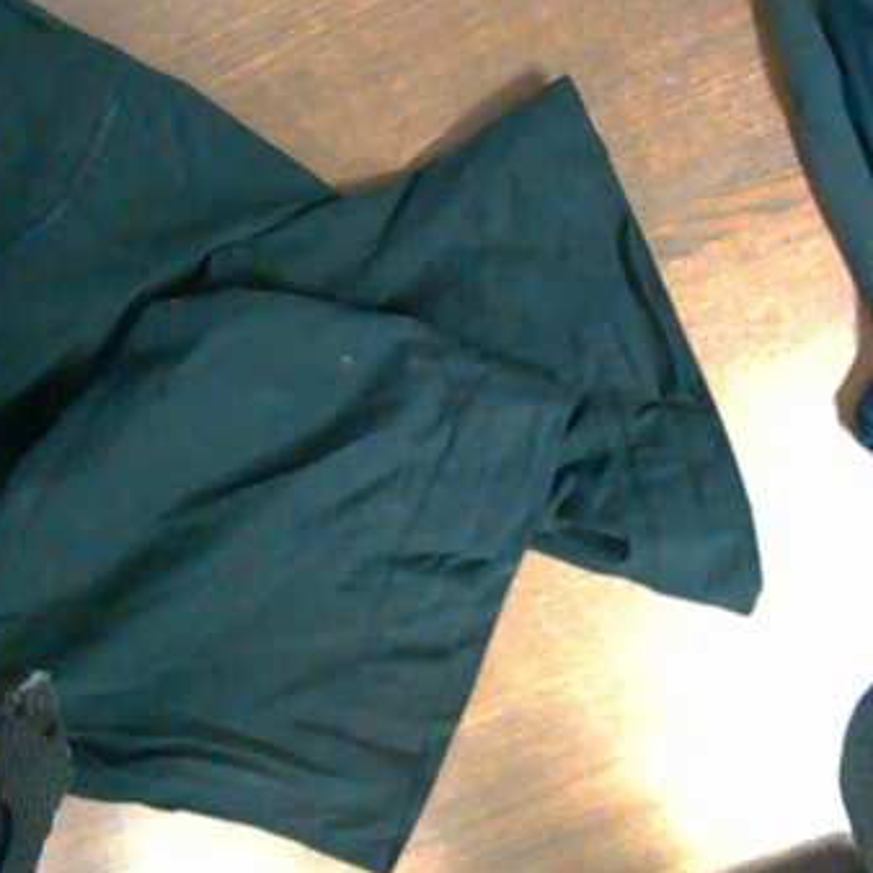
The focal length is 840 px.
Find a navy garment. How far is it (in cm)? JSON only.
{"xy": [140, 419], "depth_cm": 38.2}
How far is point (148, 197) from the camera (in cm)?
42.3
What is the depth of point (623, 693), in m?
0.427
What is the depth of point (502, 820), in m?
0.435
